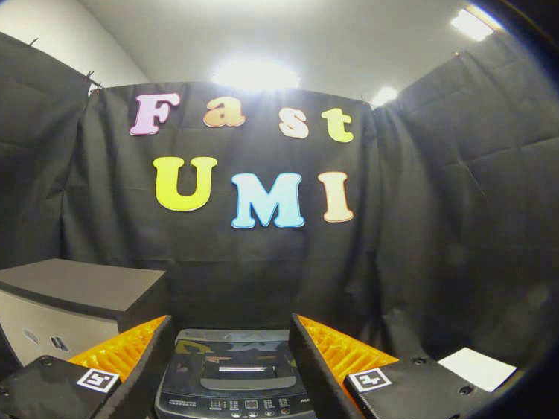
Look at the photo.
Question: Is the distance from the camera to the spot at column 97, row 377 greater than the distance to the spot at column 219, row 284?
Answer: No

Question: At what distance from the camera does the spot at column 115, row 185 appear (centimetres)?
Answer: 97.7

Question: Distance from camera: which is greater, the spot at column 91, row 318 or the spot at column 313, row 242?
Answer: spot at column 313, row 242

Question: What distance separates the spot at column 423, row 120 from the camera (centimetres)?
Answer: 104.4

